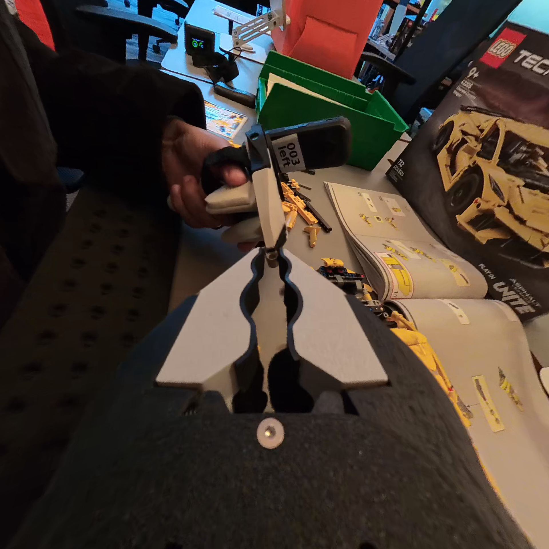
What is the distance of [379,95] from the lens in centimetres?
55.8

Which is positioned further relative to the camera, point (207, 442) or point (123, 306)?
point (123, 306)

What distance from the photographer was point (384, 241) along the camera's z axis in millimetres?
367

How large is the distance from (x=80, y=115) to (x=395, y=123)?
0.544m

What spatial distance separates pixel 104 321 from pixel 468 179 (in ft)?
1.805

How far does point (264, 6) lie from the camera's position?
204.7cm

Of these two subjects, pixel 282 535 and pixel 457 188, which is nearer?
pixel 282 535

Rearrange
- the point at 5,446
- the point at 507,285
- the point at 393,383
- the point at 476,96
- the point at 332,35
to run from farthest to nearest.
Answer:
the point at 332,35, the point at 476,96, the point at 507,285, the point at 5,446, the point at 393,383

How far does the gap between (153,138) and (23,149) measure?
10.0 centimetres

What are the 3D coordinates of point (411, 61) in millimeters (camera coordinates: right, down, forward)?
(648, -1007, 1088)

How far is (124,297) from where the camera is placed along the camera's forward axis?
193 mm

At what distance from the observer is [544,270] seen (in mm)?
322

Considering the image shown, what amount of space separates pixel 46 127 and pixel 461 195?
1.822 ft

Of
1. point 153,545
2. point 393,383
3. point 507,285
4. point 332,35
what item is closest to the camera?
point 153,545

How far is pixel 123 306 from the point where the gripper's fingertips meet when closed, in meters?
0.135

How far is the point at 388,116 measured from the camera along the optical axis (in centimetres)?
51.7

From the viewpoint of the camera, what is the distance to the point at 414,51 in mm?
1102

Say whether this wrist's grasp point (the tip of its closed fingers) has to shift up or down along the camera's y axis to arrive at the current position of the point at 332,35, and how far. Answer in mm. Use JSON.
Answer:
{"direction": "up", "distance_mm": 771}

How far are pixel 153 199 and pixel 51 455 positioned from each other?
0.236 meters

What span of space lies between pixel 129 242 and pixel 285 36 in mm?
966

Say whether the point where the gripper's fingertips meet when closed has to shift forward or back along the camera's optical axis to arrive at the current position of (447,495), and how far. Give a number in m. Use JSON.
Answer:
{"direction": "back", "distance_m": 0.111}

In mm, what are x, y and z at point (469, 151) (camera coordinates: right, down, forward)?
(333, -209, 392)

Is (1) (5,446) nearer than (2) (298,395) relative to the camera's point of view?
Yes

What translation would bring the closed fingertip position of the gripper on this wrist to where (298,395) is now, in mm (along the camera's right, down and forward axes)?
(23, 125, 56)

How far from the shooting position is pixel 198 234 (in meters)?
0.284

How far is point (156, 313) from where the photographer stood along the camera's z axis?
7.88 inches

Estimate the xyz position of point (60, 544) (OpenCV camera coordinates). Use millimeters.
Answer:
(-34, 43, 37)
